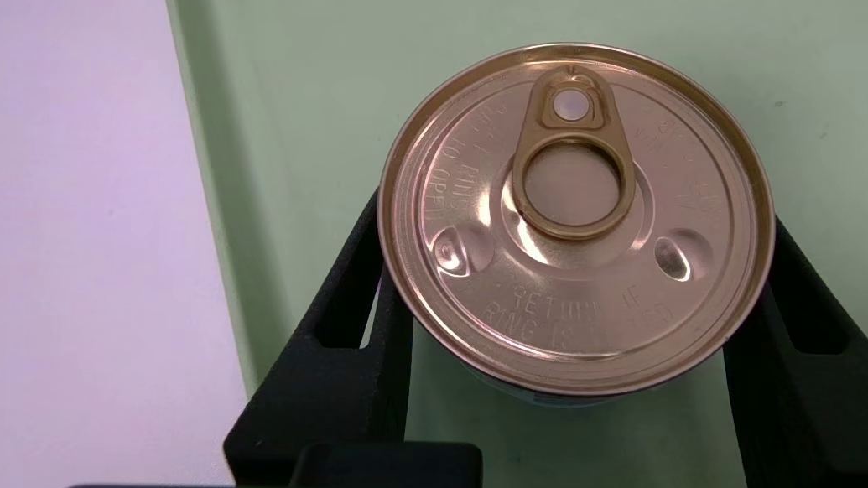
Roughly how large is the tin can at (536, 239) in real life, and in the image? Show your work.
Actual size ≈ 6.4 cm
Edges: (407, 304), (745, 135)
Size in the image = √((745 - 407)² + (304 - 135)²) = 378 px
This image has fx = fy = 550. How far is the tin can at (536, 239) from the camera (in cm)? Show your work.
Depth = focal length · actual size / size in the image = 550 · 6.4 / 378 = 9.3 cm
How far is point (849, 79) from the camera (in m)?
0.147
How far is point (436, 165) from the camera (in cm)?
9.4
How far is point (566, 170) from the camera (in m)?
0.090
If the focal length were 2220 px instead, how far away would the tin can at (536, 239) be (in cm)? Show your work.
Depth = focal length · actual size / size in the image = 2220 · 6.4 / 378 = 37.6 cm
